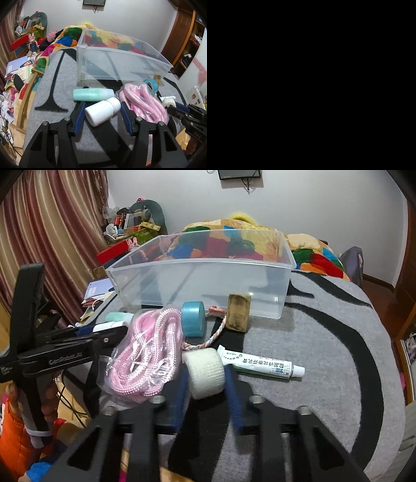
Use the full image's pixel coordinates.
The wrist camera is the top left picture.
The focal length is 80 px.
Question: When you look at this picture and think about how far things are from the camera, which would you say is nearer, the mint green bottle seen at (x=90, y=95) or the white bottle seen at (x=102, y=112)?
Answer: white bottle

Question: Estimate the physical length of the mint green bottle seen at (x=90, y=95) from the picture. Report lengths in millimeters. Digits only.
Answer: 70

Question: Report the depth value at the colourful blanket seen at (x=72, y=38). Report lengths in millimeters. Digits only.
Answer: 541

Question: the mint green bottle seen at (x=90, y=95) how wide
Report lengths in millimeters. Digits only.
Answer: 23

